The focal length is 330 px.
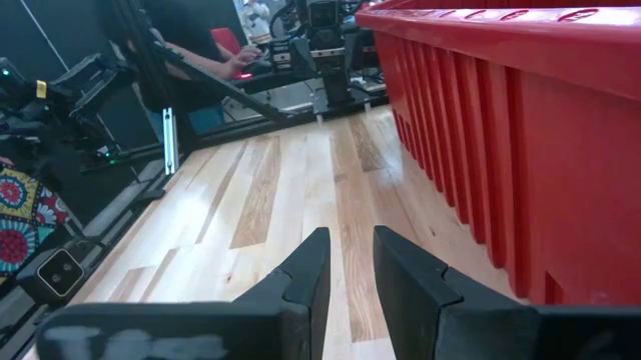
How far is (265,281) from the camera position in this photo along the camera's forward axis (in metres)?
0.067

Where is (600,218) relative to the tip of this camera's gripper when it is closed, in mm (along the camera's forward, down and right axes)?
(18, -4, 100)

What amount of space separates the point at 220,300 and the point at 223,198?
21.9 centimetres

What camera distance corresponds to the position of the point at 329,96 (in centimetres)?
71.4

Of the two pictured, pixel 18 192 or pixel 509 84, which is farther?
pixel 18 192

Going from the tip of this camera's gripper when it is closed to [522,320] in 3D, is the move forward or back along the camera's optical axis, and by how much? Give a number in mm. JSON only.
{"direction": "back", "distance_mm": 69}

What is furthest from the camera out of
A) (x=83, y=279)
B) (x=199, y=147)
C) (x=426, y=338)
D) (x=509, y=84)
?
(x=199, y=147)

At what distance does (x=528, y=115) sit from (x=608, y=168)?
0.048 meters

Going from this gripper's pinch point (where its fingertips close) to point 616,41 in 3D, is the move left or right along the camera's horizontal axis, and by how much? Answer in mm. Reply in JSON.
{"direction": "right", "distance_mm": 68}

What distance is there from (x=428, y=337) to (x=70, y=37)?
348.3 cm

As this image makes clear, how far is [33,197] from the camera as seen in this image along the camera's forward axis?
6.926ft

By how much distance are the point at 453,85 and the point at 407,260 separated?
0.642ft

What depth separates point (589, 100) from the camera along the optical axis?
0.377ft

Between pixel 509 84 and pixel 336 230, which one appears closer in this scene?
pixel 509 84

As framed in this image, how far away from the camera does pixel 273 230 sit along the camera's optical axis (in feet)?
1.289

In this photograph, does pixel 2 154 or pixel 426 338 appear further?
pixel 2 154

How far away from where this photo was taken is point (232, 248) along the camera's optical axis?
380mm

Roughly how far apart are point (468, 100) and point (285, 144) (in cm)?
45.9

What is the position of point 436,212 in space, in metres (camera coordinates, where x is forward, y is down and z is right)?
(0.350, 0.033, 0.124)

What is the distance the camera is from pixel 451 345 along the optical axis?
5.7cm

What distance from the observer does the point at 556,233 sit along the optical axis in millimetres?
161

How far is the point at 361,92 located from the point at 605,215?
2.135ft

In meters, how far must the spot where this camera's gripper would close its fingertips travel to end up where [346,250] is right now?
0.229

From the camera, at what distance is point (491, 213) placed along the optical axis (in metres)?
0.235

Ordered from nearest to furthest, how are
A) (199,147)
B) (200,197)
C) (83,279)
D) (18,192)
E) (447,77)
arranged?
1. (447,77)
2. (83,279)
3. (200,197)
4. (199,147)
5. (18,192)

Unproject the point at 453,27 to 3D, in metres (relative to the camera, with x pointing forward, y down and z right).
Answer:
(0.173, -0.083, 0.071)

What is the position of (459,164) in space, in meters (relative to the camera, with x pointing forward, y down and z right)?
(0.278, -0.015, 0.119)
